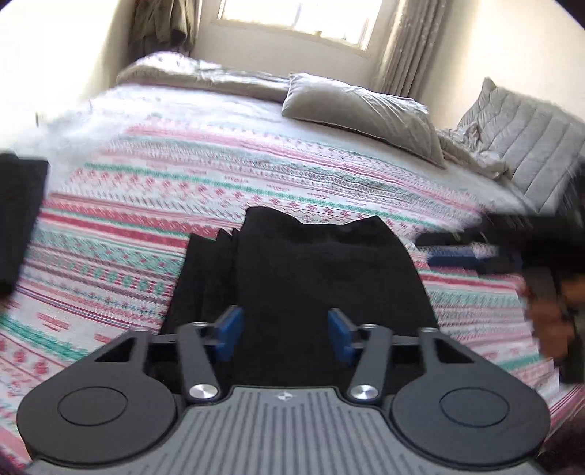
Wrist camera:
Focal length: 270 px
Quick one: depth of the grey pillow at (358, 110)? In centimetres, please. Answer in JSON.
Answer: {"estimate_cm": 83.5}
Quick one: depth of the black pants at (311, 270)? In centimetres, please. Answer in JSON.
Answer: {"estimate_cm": 28.6}
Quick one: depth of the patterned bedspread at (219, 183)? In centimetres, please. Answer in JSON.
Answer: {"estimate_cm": 40.7}
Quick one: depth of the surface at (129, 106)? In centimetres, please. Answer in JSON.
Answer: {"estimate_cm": 63.8}
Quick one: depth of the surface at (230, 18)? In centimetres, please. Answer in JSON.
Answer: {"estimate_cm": 167.9}
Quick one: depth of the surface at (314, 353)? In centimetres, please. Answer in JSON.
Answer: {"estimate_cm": 21.4}
